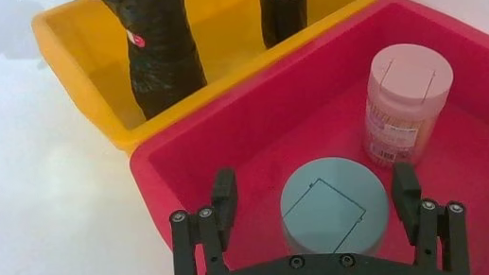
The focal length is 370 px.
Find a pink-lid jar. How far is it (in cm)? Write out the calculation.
Location: (404, 105)
Endpoints: (367, 98), (440, 110)
Span in pixels = √((440 - 367)² + (110 - 98)²) = 74 px
Real span ≈ 4.5 cm
Depth = focal length · real span / span in pixels = 370 · 4.5 / 74 = 22.5 cm
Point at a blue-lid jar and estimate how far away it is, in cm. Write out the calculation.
Location: (335, 216)
Endpoints: (281, 205), (388, 205)
Span in pixels = 388 - 281 = 107 px
Real span ≈ 4.7 cm
Depth = focal length · real span / span in pixels = 370 · 4.7 / 107 = 16.3 cm
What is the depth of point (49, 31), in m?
0.28
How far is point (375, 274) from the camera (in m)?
0.10
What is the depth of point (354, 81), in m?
0.33
